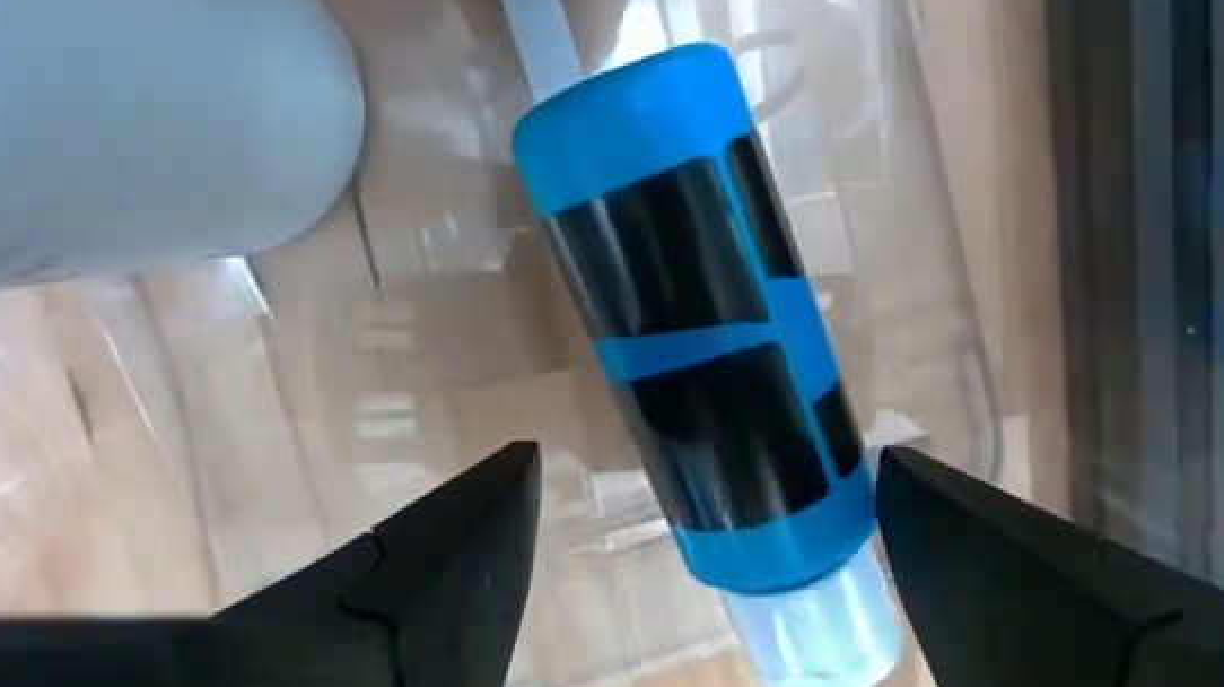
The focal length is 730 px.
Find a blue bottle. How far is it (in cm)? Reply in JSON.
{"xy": [637, 145], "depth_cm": 8.5}
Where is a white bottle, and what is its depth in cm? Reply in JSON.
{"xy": [141, 109], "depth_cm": 6.9}
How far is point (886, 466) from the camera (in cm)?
10.3
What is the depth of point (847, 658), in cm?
10.0
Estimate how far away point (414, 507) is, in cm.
8.2
